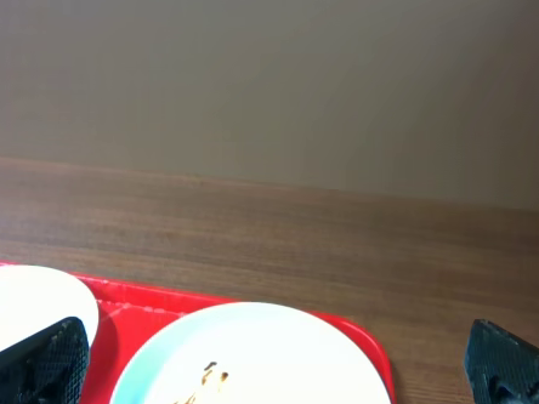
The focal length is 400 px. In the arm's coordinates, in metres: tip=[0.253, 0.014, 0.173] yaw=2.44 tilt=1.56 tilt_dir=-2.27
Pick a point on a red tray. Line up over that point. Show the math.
Red tray: pixel (141, 308)
Spot straight below the gripper: below the image
Gap right in the image ≈ -0.110 m
Gap up in the image ≈ 0.207 m
Image right, in the arm's axes = (cos(yaw), sin(yaw)) = (cos(2.44), sin(2.44)) = (-0.764, 0.645)
Image up, in the arm's axes = (-sin(yaw), cos(yaw)) = (-0.645, -0.764)
Move = gap right × image right + gap up × image up = -0.110 × (-0.764, 0.645) + 0.207 × (-0.645, -0.764) = (-0.049, -0.229) m
Goal = tip + move = (0.253, 0.014) + (-0.049, -0.229) = (0.204, -0.215) m
Length of the move = √((-0.049)² + (-0.229)²) = 0.234 m
Already lined up (within 0.02 m)? 0.234 ≥ 0.02, so no
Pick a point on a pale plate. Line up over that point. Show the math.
Pale plate: pixel (300, 370)
Spot straight below the gripper: below the image
Gap right in the image ≈ 0.031 m
Gap up in the image ≈ 0.143 m
Image right, in the arm's axes = (cos(yaw), sin(yaw)) = (cos(2.44), sin(2.44)) = (-0.764, 0.645)
Image up, in the arm's axes = (-sin(yaw), cos(yaw)) = (-0.645, -0.764)
Move = gap right × image right + gap up × image up = 0.031 × (-0.764, 0.645) + 0.143 × (-0.645, -0.764) = (-0.116, -0.089) m
Goal = tip + move = (0.253, 0.014) + (-0.116, -0.089) = (0.137, -0.075) m
Length of the move = √((-0.116)² + (-0.089)²) = 0.146 m
Already lined up (within 0.02 m)? 0.146 ≥ 0.02, so no
